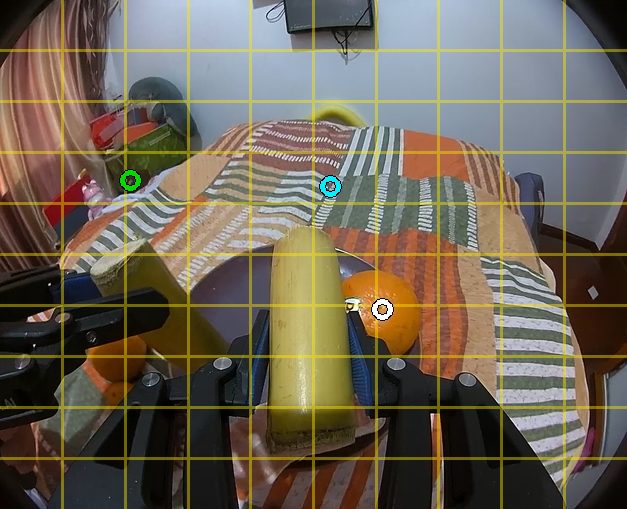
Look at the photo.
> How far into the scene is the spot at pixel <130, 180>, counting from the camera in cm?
116.6
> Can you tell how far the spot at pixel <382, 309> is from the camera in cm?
14.2
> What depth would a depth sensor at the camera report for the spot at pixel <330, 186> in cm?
35.7
